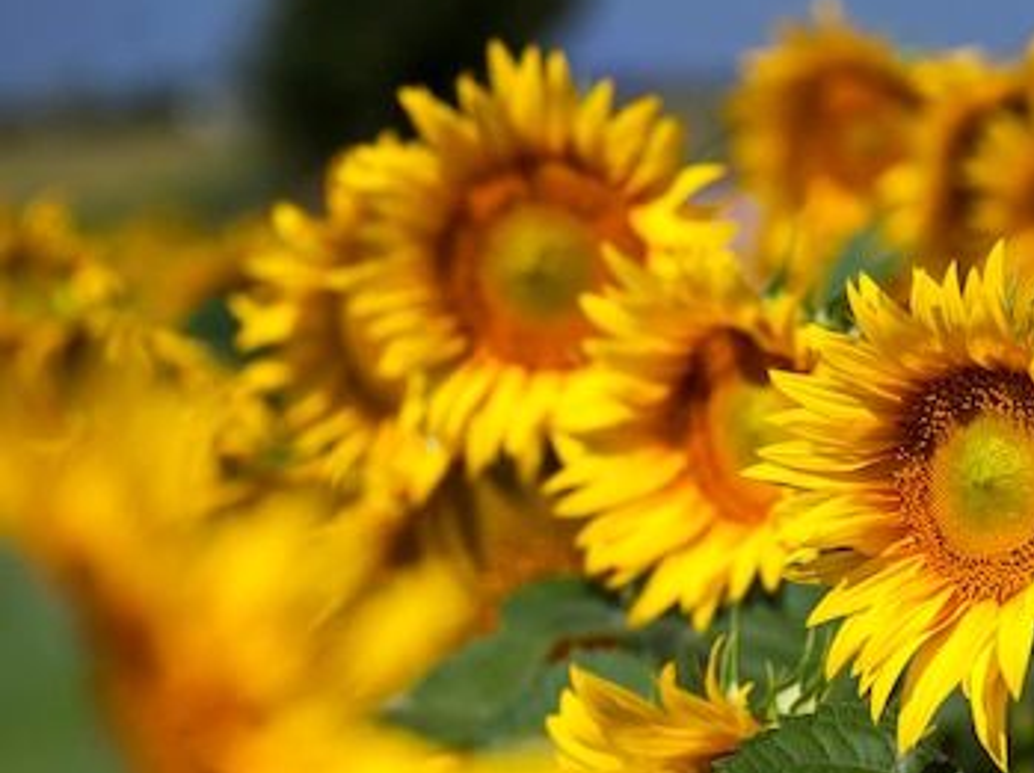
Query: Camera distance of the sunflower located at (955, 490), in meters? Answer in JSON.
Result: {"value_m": 1.500}
